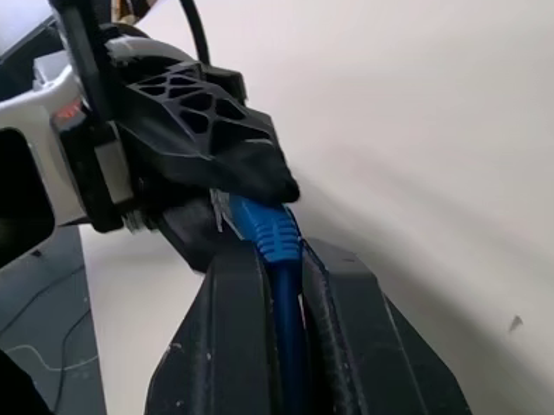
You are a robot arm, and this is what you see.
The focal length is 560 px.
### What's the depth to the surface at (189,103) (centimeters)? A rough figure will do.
Approx. 14 centimeters

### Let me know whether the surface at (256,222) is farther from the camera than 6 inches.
No

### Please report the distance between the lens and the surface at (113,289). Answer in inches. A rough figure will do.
Approx. 12 inches

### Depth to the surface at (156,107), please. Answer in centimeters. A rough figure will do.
Approx. 14 centimeters

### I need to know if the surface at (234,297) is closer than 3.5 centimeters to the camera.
No

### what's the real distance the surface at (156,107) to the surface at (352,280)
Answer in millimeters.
Approx. 86 millimeters

